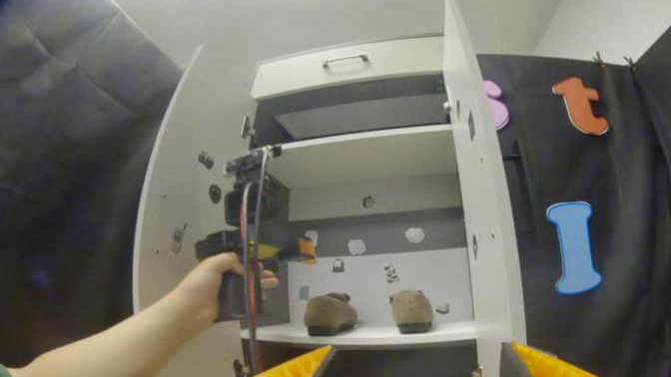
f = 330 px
### What's the camera's distance to the cabinet shelf at (375, 335)? A rough figure will do. Tell me briefly.
54 cm from the camera.

### Along the optical axis, what's the offset from the spot at (282, 57) to the spot at (503, 19)? A rough figure will do. Answer in a sentence.
My estimate is 94 cm.

### Tell me which of the spot at (210, 334) and the spot at (290, 124) is more distant from the lens. Answer in a sentence.
The spot at (290, 124) is more distant.

### At what distance from the camera does the spot at (664, 263) appear? A rough figure will do. Tell me briefly.
59 cm or so.

### The spot at (584, 244): less than 170 cm from camera?
yes

### How much distance separates the camera from the spot at (633, 119)? A rough figure will do. Tell me briefly.
Roughly 75 cm from the viewpoint.

